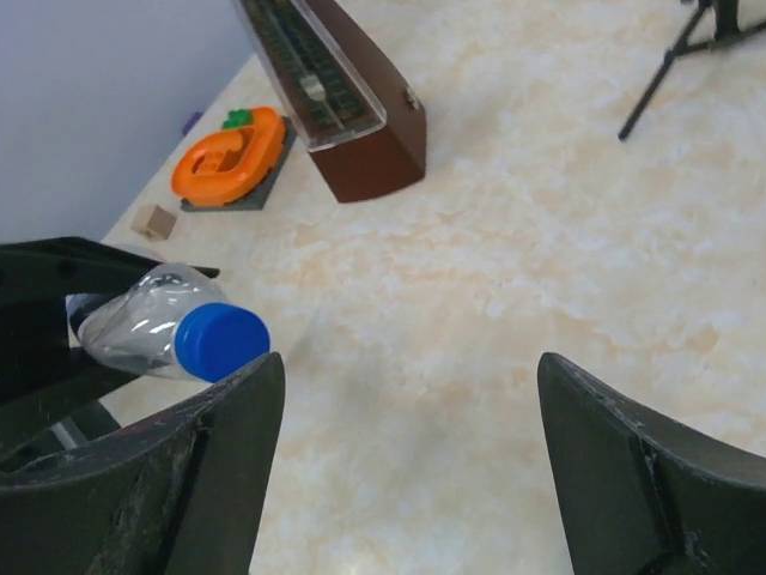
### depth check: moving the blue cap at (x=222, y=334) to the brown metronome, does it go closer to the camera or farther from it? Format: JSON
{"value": "farther"}

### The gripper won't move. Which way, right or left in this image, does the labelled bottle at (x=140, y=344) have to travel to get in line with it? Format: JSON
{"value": "right"}

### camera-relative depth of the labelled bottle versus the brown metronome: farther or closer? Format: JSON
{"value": "closer"}

